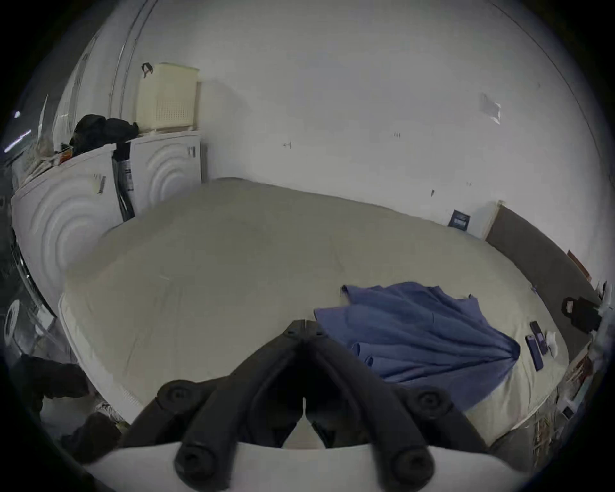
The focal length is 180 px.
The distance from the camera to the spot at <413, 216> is 1021 mm.
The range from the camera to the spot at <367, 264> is 486 mm.
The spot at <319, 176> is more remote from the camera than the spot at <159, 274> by 741 mm.
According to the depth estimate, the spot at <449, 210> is 1001 mm from the camera.
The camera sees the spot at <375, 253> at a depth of 540 mm.
